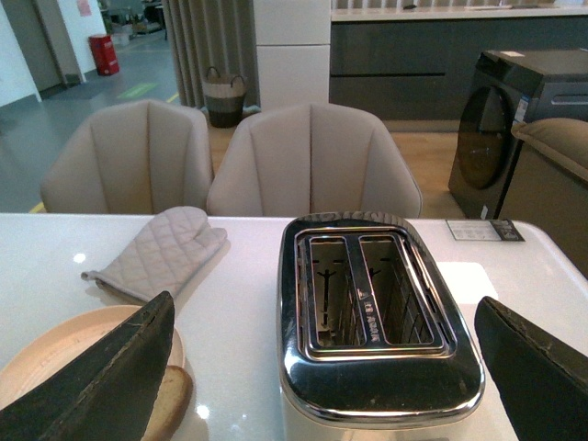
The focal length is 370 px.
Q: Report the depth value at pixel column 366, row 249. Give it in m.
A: 0.41
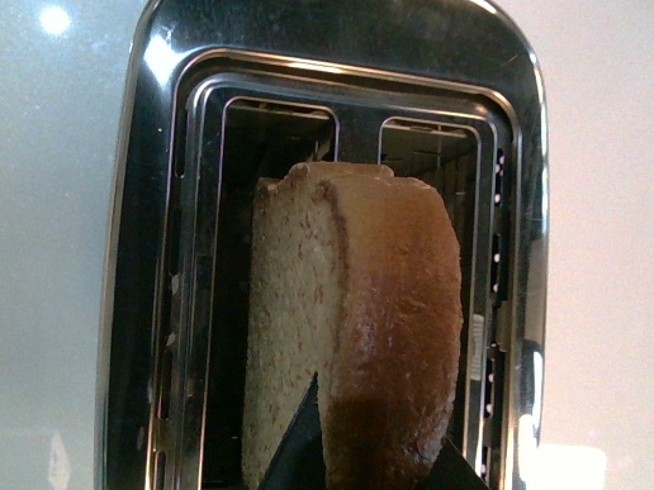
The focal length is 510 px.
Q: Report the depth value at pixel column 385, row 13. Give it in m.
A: 0.18
